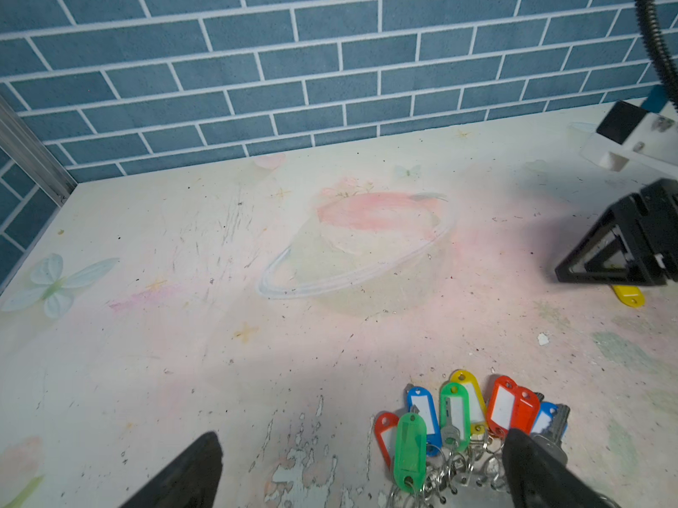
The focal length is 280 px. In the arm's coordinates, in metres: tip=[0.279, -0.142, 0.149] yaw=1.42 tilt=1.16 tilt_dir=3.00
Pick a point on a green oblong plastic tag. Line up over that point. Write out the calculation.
Green oblong plastic tag: at (453, 392)
Where the gripper would land: (359, 493)
Offset right in the picture ≈ 0.080 m
Offset up in the picture ≈ 0.064 m
Picture right, in the arm's axes = (cos(yaw), sin(yaw)) = (cos(1.42), sin(1.42)) = (0.150, 0.989)
Picture up, in the arm's axes = (-sin(yaw), cos(yaw)) = (-0.989, 0.150)
Move = offset right · picture right + offset up · picture up = 0.080 · (0.150, 0.989) + 0.064 · (-0.989, 0.150) = (-0.051, 0.089) m
Target = tip + move = (0.279, -0.142) + (-0.051, 0.089) = (0.228, -0.053) m
Length of the move = √((-0.051)² + 0.089²) = 0.103 m
Already lined up (within 0.02 m)? 0.103 ≥ 0.02, so no
